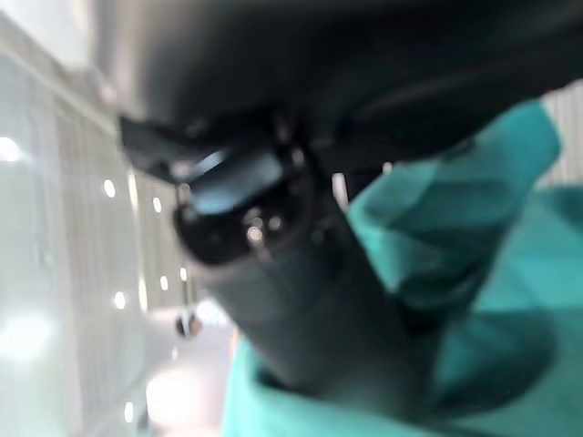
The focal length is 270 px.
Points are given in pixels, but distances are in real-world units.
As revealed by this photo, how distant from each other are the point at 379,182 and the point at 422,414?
2.89 inches

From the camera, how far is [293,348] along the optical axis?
0.225 feet

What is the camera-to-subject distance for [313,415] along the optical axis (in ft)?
0.237

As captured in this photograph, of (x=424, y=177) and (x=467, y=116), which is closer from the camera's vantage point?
(x=467, y=116)

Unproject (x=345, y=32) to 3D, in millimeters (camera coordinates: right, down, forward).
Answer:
(8, -30, 42)

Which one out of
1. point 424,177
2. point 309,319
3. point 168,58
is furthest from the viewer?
point 424,177

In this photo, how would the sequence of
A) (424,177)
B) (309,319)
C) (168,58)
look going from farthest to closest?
(424,177), (309,319), (168,58)

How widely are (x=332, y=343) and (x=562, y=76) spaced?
7.3 centimetres

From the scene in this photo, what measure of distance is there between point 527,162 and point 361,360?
0.081 m

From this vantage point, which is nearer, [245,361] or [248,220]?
[248,220]

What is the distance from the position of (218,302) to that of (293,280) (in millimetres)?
21

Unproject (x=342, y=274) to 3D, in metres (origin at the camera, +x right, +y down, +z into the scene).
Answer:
(0.012, 0.011, 0.064)

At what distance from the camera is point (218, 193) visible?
6.0cm

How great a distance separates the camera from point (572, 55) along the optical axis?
47mm

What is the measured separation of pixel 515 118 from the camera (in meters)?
0.086

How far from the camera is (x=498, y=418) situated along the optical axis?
0.071m

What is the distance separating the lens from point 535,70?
4.9cm

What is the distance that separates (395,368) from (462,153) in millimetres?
69

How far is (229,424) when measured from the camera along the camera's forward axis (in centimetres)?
9.7

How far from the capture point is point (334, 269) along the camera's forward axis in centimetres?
6.3

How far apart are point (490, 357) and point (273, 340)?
6.4cm

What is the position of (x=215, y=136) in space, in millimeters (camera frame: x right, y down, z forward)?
(-15, -19, 56)

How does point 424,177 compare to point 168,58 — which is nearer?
point 168,58
